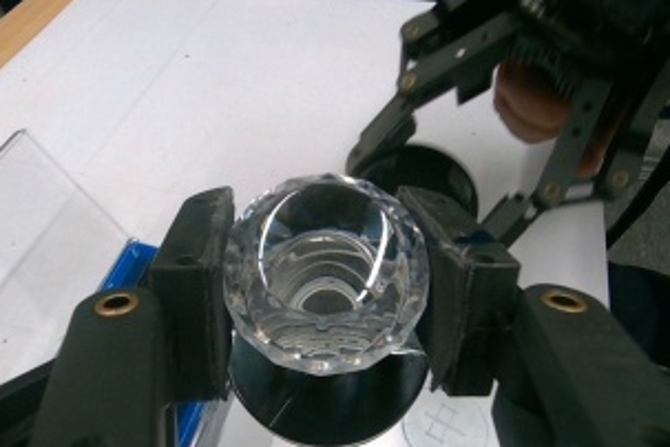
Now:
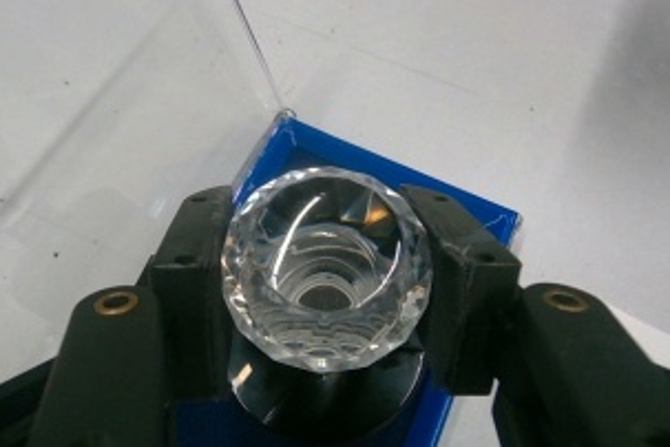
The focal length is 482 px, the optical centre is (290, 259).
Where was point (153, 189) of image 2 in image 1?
[62, 296]
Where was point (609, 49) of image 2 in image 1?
[340, 169]
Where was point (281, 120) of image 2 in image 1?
[129, 244]
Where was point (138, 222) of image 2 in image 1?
[52, 316]
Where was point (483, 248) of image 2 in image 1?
on the gripper
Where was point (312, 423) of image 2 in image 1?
moved
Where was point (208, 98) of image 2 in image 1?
[96, 239]
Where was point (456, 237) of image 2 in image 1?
on the gripper
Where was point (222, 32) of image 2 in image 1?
[106, 199]
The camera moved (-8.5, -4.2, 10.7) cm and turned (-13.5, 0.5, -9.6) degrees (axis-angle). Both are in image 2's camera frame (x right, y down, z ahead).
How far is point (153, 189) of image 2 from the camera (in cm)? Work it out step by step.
In image 1: (62, 296)
Lens distortion: small
Corrected for the turn = (62, 296) rotated by (13.5, -0.5, 9.6) degrees = (59, 142)
Parallax in x = 59 - 153 = -94 px
Pixels from centre = 59 - 290 = -231 px
Depth = (focal length * move right - pixels from centre * move ahead) / parallax = (482 * (-8.5) - (-231) * 10.7) / (-94) = (-4097 - (-2471.7)) / (-94) = -1625.3 / (-94) = 17.3 cm
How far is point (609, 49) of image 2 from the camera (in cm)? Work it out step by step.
In image 1: (340, 169)
Lens distortion: small
Corrected for the turn = (340, 169) rotated by (13.5, -0.5, 9.6) degrees = (365, 55)
Parallax in x = 365 - 609 = -244 px
Pixels from centre = 365 - 290 = 75 px
Depth = (focal length * move right - pixels from centre * move ahead) / parallax = (482 * (-8.5) - 75 * 10.7) / (-244) = (-4097 - 802.5) / (-244) = -4899.5 / (-244) = 20.1 cm
